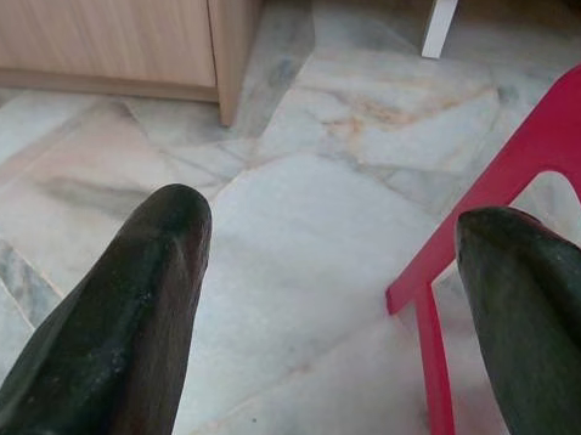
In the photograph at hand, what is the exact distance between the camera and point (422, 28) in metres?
1.061

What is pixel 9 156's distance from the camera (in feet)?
2.667

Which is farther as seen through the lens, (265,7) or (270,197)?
(265,7)

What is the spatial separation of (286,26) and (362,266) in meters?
0.599

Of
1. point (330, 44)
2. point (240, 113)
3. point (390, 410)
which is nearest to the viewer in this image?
point (390, 410)

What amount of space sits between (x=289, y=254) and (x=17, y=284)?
1.245 ft

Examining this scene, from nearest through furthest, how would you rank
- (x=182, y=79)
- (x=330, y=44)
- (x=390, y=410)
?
(x=390, y=410), (x=182, y=79), (x=330, y=44)

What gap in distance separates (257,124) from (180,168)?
16.1cm

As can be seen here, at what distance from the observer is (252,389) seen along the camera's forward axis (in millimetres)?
618

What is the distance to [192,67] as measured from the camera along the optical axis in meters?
0.763

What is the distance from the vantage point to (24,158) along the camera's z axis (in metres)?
0.811

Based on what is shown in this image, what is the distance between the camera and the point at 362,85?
94.5 cm

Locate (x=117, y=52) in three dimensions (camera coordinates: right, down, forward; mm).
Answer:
(-271, -257, 753)

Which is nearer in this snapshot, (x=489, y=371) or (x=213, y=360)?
(x=489, y=371)

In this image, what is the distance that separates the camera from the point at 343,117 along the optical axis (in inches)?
35.16

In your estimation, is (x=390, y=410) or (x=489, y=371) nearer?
(x=489, y=371)

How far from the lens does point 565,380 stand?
66 mm

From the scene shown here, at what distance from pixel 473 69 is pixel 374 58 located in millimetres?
204

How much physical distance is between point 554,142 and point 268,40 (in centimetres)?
78.3

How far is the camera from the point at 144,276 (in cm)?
6.8

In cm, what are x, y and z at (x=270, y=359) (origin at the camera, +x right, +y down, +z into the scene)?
(-2.7, 18.1, 63.9)

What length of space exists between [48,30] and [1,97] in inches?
9.08

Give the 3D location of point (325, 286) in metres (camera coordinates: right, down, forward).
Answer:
(0.048, 0.096, 0.700)
